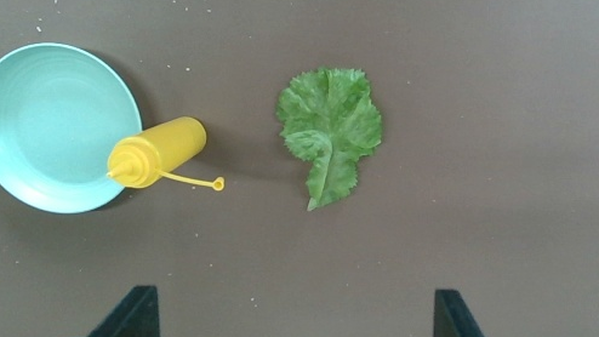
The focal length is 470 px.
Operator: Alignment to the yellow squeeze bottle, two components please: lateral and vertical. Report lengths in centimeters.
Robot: left by 15.0 cm, then up by 0.6 cm
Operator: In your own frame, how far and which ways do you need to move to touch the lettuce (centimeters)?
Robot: right by 1.3 cm, then up by 2.9 cm, then forward by 38.0 cm
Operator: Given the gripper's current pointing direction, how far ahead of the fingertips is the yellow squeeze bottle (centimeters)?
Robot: ~24.7 cm
